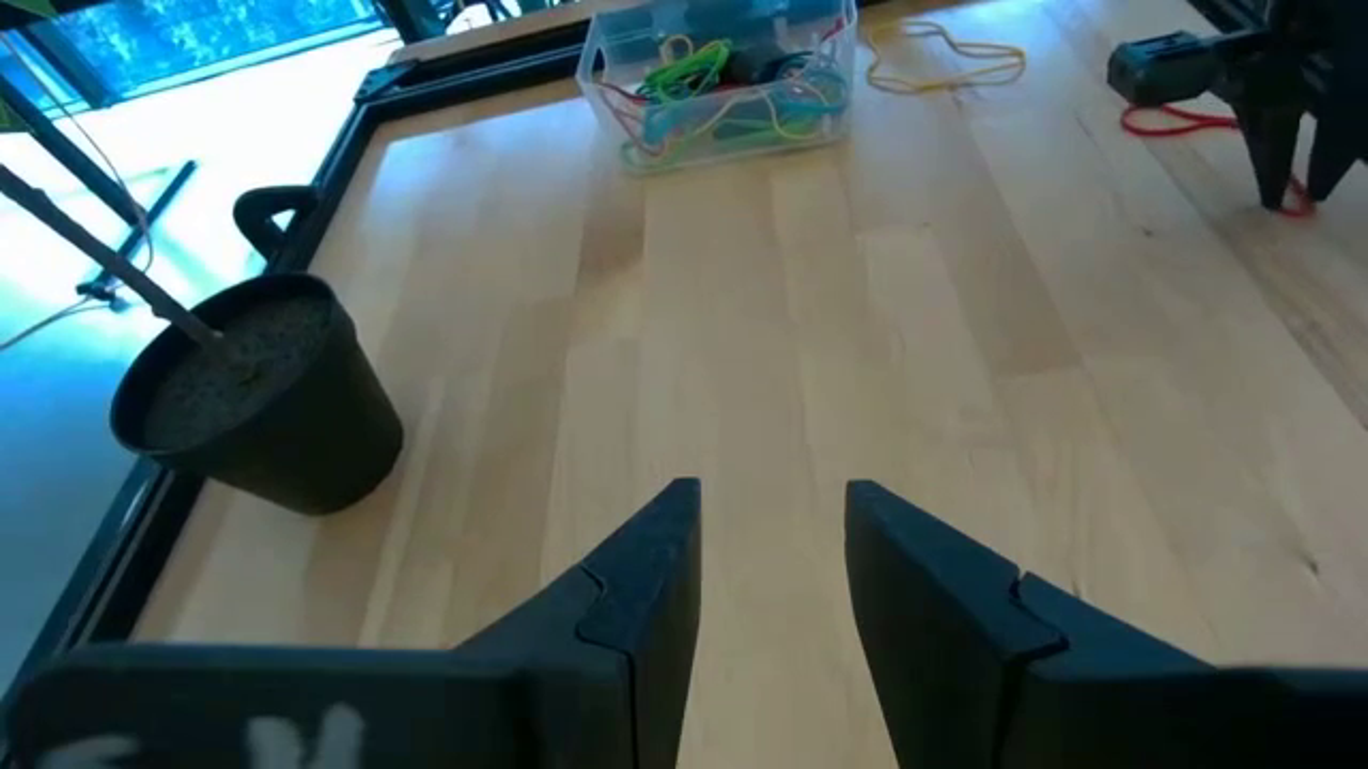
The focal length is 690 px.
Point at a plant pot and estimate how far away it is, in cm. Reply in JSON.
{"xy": [263, 415], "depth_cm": 32.0}
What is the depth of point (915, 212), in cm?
44.3
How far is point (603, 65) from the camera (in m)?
0.571
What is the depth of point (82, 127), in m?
3.149
